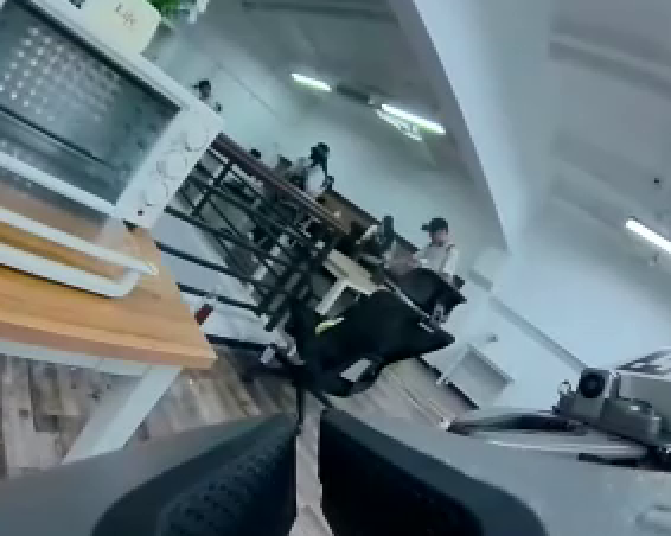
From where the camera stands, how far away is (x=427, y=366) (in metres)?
5.01

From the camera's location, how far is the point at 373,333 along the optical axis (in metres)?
1.65

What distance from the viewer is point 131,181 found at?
0.55 meters

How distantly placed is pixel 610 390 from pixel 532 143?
162.92 inches

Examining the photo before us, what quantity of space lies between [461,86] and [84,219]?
8.496ft

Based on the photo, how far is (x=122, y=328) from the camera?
398mm

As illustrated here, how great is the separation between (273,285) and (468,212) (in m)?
3.34

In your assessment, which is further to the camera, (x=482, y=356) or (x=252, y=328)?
(x=482, y=356)

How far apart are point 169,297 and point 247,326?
1881mm

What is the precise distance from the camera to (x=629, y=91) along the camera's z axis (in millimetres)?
2493

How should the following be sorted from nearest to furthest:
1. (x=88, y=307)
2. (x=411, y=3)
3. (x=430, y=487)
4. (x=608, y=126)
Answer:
(x=430, y=487), (x=88, y=307), (x=411, y=3), (x=608, y=126)

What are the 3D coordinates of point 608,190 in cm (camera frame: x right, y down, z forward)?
(351.0, -91.3, 396.7)

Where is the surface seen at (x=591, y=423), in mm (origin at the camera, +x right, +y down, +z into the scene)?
(163, 101, 198)

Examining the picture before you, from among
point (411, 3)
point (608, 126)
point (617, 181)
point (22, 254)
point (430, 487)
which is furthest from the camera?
point (617, 181)

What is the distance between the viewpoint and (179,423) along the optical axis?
53.13 inches

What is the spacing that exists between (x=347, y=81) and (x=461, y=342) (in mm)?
4019

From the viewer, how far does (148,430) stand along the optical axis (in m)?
1.20

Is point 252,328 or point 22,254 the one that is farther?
point 252,328

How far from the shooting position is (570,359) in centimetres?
425.8

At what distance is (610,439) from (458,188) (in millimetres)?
5062

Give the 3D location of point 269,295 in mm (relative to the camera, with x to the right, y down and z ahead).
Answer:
(-479, 202, 2569)

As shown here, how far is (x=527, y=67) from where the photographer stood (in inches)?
106.40

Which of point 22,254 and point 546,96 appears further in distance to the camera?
point 546,96
